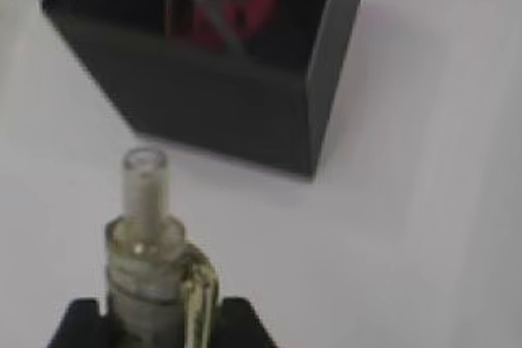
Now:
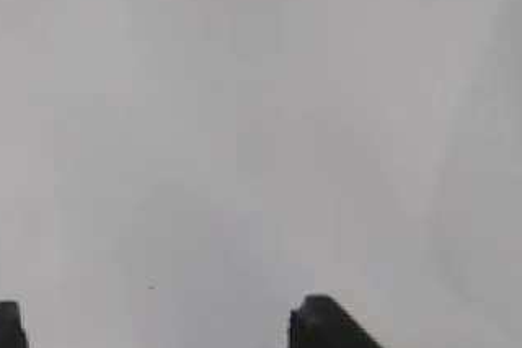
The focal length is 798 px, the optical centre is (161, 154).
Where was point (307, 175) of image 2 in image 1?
out of view
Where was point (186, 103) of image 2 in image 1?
out of view
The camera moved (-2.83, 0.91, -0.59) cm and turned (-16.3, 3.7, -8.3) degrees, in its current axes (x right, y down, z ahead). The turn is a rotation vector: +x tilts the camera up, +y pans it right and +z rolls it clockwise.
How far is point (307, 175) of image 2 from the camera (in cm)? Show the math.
Same point in image 1: out of view, so can't triangulate
Depth by eye: about 29.1 cm
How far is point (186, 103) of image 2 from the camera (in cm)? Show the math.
Same point in image 1: out of view, so can't triangulate
Depth by eye: about 29.5 cm
